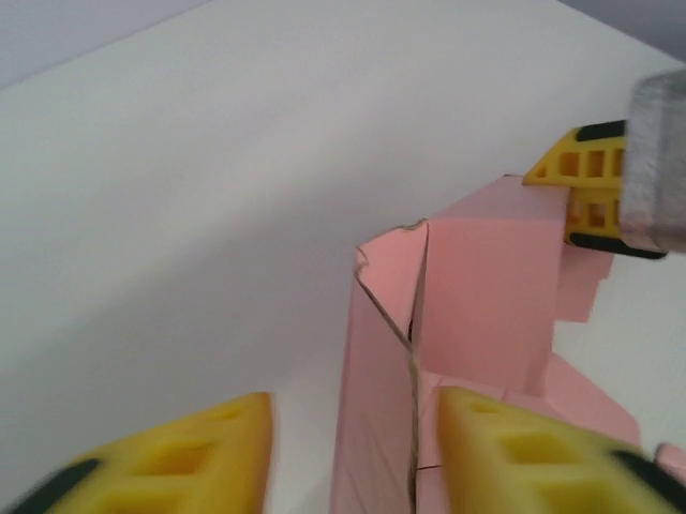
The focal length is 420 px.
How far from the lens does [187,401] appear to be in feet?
0.87

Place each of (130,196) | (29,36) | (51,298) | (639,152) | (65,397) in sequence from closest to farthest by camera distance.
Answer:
1. (639,152)
2. (65,397)
3. (51,298)
4. (130,196)
5. (29,36)

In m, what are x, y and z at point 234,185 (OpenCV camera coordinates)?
(-0.090, -0.060, 0.356)

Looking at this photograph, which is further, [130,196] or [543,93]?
[543,93]

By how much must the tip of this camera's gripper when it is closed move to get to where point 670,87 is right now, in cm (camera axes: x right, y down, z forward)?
(9.9, -8.6, 3.4)

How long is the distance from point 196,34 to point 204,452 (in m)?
0.50

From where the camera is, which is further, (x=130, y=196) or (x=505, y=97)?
(x=505, y=97)

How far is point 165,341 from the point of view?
0.28m

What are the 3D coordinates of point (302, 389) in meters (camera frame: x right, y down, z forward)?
(-0.024, 0.086, 0.274)

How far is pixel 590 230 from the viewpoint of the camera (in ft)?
0.56

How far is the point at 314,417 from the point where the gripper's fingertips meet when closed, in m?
0.19

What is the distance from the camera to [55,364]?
268 millimetres

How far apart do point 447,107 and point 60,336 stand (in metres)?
0.40

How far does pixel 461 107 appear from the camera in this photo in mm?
436

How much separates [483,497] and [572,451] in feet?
0.05

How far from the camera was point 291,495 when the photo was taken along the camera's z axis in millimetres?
242

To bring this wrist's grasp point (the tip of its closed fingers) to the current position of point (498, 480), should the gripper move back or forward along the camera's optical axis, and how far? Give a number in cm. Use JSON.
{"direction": "back", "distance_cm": 3.6}

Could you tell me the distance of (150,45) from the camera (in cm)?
44.4

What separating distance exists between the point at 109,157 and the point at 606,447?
397mm

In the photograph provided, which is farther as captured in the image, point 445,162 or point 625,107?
point 625,107

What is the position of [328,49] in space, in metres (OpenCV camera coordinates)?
(-0.013, -0.231, 0.466)

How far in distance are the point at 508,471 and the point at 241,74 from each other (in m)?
0.45

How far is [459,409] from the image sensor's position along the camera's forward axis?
7.8 cm

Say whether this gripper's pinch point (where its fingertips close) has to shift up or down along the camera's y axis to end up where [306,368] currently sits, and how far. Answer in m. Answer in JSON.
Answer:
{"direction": "down", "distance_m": 0.040}

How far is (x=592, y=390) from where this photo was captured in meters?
0.29

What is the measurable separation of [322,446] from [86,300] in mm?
191

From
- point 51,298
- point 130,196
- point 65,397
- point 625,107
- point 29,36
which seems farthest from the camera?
point 625,107
